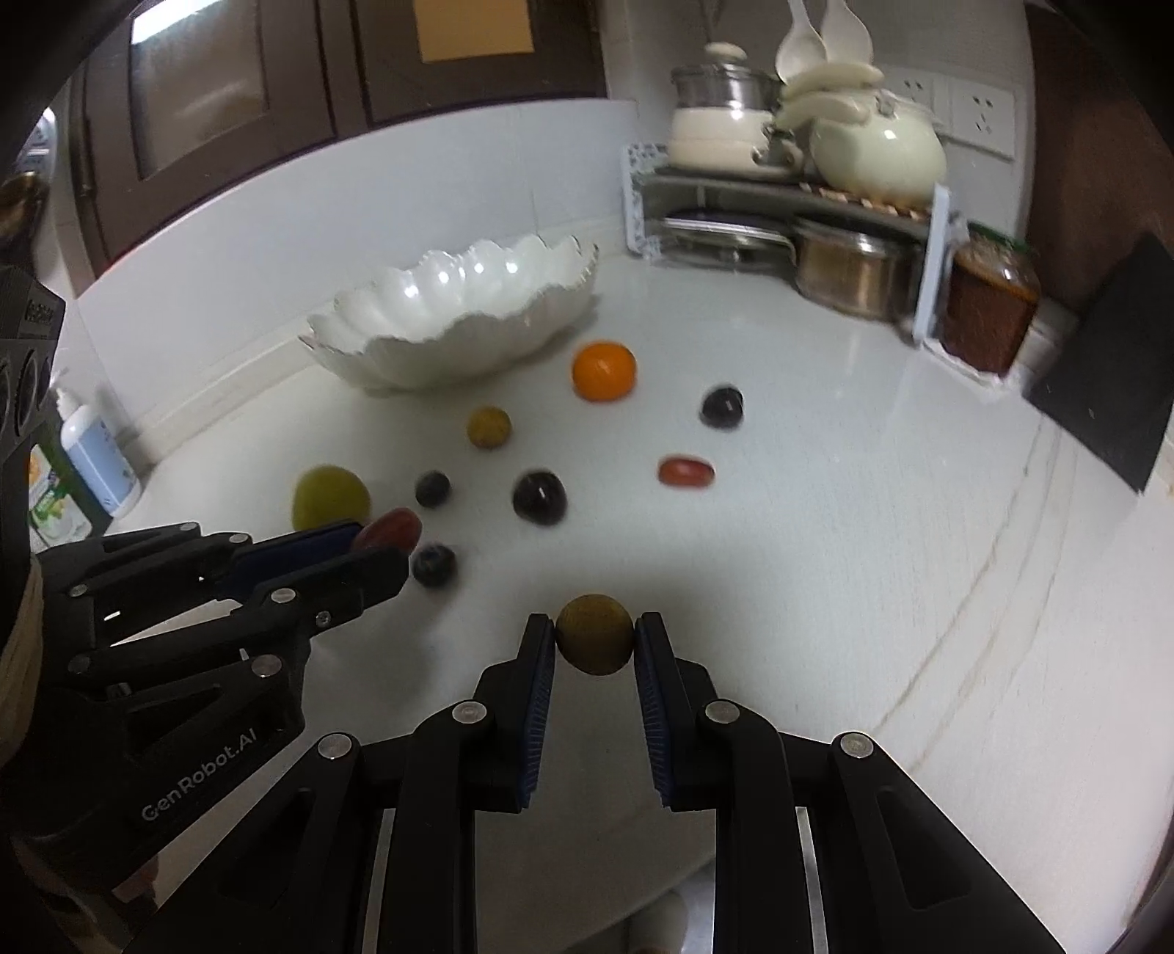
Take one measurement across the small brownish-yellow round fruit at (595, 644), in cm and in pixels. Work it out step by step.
True size ≈ 2.2 cm
Opposite edges: (595, 594), (595, 674)
Size in pixels = 674 - 594 = 80 px
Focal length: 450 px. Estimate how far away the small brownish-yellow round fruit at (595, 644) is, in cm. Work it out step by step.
Distance from the camera = focal length * true size / size in pixels = 450 * 2.2 / 80 = 12.4 cm
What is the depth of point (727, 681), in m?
0.162
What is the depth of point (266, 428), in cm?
35.5
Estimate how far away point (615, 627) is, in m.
0.118
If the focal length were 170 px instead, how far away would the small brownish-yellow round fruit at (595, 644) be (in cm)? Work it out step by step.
Distance from the camera = focal length * true size / size in pixels = 170 * 2.2 / 80 = 4.7 cm
